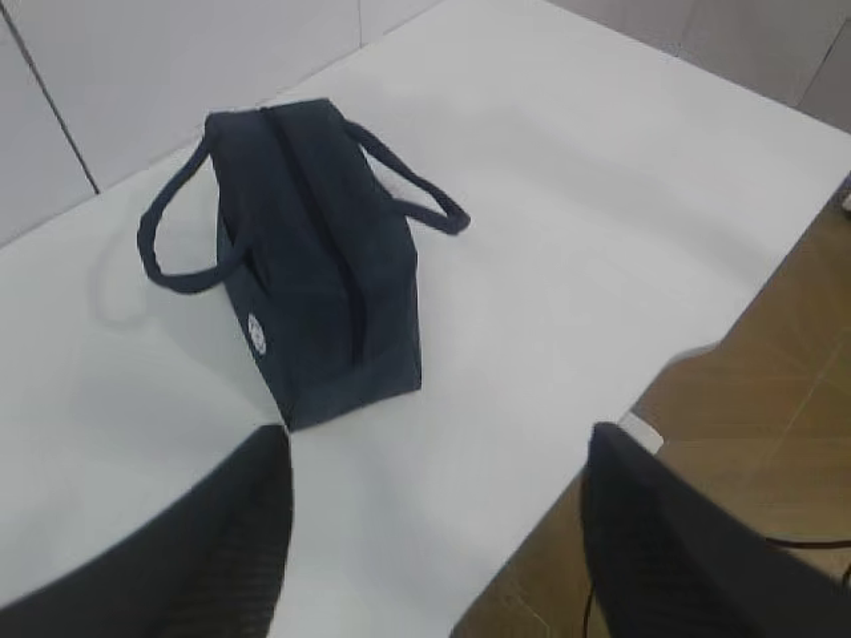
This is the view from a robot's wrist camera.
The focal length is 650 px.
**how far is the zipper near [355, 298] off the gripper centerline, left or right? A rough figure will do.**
Roughly 0.05 m to the left.

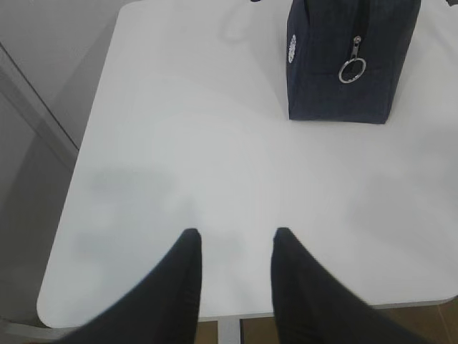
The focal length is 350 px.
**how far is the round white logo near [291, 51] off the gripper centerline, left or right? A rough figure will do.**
Roughly 0.07 m to the right.

